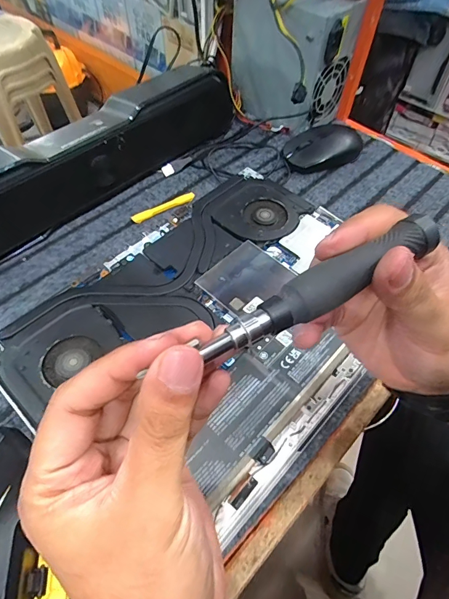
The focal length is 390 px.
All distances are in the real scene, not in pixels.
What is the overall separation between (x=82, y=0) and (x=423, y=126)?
56.03 inches

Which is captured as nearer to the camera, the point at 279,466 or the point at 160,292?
the point at 279,466

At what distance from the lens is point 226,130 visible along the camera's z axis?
0.560 m

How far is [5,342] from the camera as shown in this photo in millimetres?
329

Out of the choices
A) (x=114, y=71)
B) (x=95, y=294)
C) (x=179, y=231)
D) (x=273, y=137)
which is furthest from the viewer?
(x=114, y=71)

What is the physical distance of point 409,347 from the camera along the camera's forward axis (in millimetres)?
205

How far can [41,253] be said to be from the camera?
0.416 m

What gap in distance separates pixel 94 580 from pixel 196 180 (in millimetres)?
436

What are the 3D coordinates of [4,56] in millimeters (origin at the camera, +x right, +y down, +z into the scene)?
(-728, -805, 1288)

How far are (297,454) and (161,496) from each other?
0.616ft

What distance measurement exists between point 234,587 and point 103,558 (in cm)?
16.5

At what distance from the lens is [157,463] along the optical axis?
139mm

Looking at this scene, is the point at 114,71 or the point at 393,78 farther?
the point at 114,71

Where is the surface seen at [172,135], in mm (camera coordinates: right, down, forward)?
(-75, -237, 560)

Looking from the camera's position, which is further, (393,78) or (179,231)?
(393,78)

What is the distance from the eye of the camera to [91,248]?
0.423m

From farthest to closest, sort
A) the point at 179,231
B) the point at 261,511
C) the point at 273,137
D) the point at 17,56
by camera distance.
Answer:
1. the point at 17,56
2. the point at 273,137
3. the point at 179,231
4. the point at 261,511

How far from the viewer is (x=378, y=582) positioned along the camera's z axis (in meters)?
0.870

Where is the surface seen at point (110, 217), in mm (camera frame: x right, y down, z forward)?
(-132, -95, 451)

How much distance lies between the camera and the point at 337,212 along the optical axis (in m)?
0.472

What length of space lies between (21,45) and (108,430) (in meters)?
1.565

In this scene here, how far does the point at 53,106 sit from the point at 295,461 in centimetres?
185.5

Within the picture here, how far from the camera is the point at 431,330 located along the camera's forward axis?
7.48 inches
